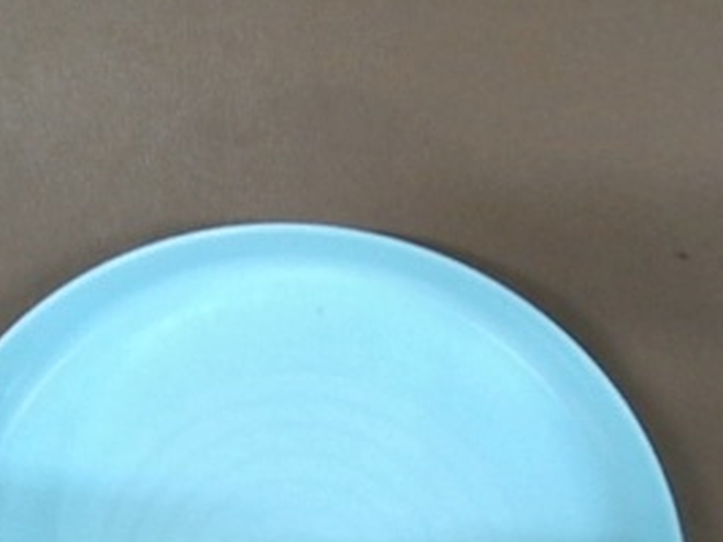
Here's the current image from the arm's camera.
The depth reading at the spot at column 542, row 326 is 23.1 cm.
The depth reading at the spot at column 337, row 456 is 24.8 cm.
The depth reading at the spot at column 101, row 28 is 24.8 cm.
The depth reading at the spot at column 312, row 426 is 24.8 cm.
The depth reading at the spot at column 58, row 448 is 25.0 cm.
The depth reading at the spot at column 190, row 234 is 23.5 cm.
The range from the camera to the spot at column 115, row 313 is 24.3 cm.
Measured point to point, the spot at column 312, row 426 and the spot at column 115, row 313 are 5.3 cm apart.
